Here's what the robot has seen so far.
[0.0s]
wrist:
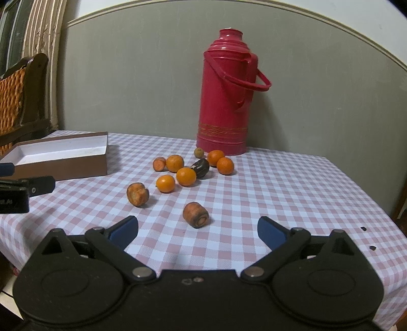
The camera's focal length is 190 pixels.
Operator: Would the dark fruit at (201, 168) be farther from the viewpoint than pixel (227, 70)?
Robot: No
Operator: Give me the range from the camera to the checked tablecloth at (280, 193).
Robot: 34.3 cm
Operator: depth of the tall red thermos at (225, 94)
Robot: 45.5 cm
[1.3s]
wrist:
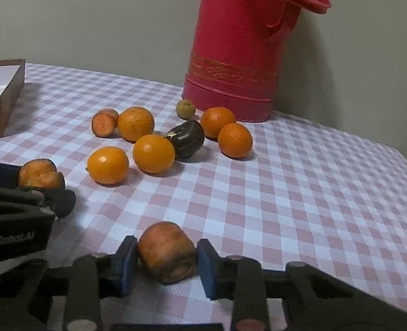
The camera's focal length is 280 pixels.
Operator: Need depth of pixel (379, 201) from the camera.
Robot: 30.0 cm
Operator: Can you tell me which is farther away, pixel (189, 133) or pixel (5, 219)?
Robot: Pixel (189, 133)
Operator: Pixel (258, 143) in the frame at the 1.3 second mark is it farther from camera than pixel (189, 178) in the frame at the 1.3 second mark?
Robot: Yes
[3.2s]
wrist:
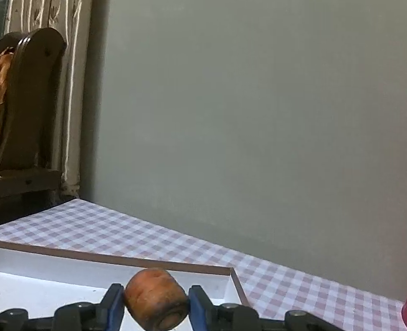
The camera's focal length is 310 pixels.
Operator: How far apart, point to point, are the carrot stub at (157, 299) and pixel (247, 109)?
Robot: 45.1 cm
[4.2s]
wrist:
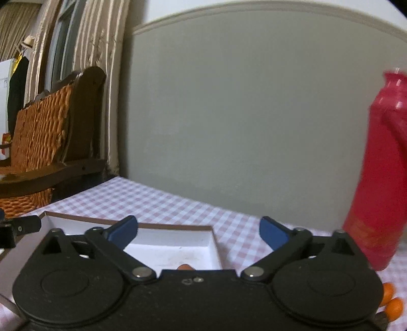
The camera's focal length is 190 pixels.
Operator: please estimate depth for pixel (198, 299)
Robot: 4.5 cm
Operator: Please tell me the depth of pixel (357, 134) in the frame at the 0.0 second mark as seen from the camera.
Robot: 54.7 cm
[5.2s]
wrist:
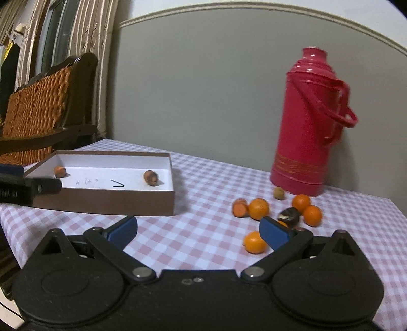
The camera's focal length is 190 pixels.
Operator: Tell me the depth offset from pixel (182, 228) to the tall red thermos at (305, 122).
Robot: 8.3 cm
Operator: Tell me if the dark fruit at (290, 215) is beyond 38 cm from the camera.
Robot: No
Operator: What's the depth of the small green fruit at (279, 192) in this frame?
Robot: 37.7 cm
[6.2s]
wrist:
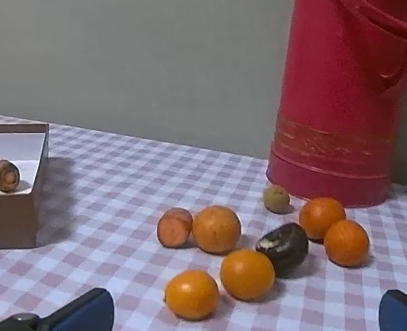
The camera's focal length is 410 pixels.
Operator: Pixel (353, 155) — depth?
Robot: 42.1 cm
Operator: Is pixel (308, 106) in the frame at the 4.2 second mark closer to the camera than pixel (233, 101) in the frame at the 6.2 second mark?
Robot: Yes
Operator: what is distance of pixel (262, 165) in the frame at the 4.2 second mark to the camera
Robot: 43.4 cm
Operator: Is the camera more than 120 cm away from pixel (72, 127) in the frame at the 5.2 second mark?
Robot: No
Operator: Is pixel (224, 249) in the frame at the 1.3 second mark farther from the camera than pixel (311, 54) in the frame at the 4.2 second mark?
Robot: No
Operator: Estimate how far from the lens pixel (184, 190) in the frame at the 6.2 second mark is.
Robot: 44.4 cm
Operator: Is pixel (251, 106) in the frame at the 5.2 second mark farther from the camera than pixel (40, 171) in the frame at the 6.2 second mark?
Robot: Yes
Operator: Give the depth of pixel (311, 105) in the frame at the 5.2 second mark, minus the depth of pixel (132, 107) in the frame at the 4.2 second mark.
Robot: -26.0 cm
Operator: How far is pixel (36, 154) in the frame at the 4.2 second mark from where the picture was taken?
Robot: 61.4 cm
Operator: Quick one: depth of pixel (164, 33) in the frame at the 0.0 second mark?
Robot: 53.7 cm
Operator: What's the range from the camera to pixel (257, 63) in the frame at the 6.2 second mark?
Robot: 57.3 cm
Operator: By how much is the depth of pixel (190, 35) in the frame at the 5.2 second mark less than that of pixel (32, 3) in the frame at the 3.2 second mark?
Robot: 11.8 cm
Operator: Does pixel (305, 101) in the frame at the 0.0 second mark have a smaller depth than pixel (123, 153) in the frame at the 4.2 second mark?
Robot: Yes
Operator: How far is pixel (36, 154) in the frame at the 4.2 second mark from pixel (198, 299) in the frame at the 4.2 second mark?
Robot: 92.9 cm
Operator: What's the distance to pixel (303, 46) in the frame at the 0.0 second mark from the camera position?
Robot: 47.4 cm
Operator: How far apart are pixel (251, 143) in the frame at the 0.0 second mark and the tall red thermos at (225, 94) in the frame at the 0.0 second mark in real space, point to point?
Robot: 24.1 cm
